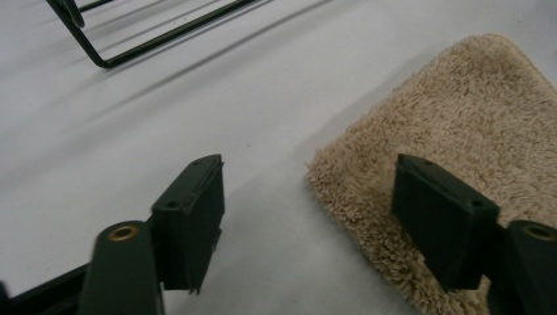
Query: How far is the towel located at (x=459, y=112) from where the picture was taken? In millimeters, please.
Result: 134mm.
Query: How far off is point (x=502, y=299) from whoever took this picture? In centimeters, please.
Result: 6.2cm.
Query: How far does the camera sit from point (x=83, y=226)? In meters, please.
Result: 0.115m.
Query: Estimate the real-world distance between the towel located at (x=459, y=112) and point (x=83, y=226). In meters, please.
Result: 0.173m.
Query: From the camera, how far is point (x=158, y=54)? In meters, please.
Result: 0.156m.
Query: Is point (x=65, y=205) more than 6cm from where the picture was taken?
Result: Yes.
